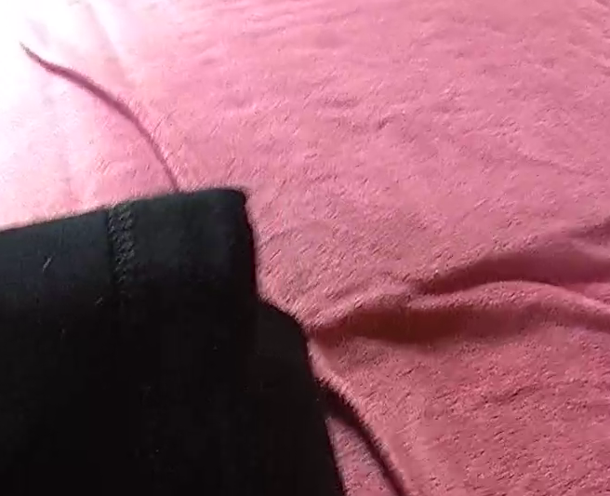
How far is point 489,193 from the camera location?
0.24m

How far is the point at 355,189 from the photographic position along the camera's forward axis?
0.24m

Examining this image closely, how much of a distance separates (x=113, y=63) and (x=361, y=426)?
27.4 cm

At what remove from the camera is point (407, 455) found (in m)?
0.17

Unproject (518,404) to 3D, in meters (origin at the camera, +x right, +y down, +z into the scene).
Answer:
(0.073, 0.046, 0.176)

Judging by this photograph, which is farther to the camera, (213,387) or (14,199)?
(14,199)

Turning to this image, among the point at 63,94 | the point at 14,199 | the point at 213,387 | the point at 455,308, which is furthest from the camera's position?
the point at 63,94

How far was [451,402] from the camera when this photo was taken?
0.18m

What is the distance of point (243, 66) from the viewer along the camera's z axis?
31.8cm

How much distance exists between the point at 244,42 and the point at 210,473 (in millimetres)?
281

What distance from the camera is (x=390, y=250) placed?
218mm

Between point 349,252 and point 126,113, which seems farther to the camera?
point 126,113

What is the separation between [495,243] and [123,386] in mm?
154

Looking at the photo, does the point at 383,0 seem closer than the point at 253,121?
No

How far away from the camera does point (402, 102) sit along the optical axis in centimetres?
28.6

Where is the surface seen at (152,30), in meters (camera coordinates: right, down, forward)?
(-0.095, -0.156, 0.372)

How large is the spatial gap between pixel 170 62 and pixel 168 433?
0.26 m

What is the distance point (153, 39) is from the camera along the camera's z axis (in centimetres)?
35.8

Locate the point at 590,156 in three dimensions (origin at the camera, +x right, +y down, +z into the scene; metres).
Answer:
(0.145, -0.051, 0.259)

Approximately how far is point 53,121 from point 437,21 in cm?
25.0

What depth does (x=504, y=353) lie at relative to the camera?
190 mm

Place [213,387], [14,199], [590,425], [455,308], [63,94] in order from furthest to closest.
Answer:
[63,94] > [14,199] > [455,308] > [590,425] > [213,387]

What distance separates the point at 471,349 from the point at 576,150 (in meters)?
0.14
